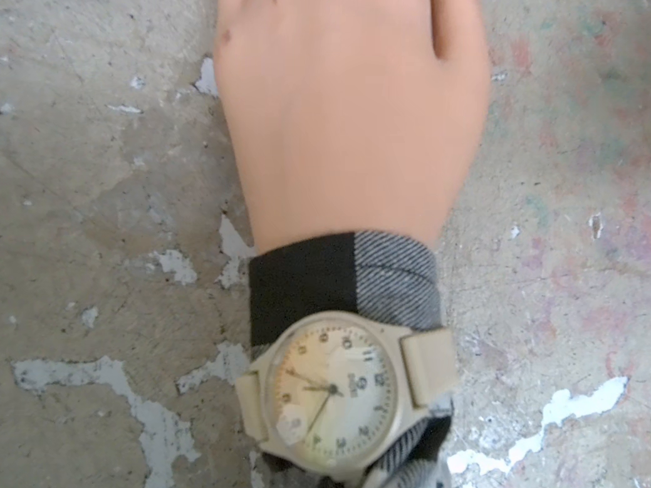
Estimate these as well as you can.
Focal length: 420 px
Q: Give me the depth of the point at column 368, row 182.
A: 4.6 inches
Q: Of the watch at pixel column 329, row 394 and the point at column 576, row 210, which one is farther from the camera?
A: the point at column 576, row 210
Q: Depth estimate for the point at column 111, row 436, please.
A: 5.3 inches
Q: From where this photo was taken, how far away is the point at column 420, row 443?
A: 3.6 inches
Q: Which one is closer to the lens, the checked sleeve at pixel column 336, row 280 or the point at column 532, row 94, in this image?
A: the checked sleeve at pixel column 336, row 280
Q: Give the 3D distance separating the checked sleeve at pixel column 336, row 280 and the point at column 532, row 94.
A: 5.1 inches
